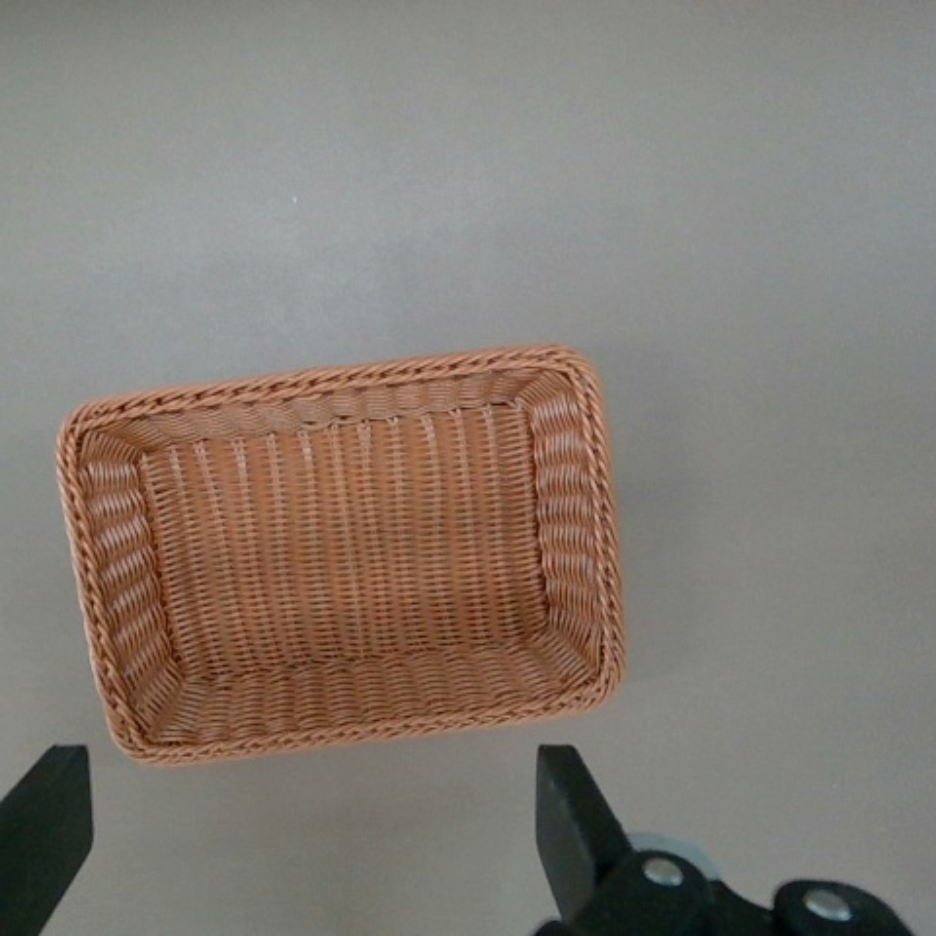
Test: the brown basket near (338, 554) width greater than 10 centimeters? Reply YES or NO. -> YES
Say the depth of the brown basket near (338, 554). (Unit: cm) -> 53.6
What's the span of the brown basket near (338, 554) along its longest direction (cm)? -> 33.7
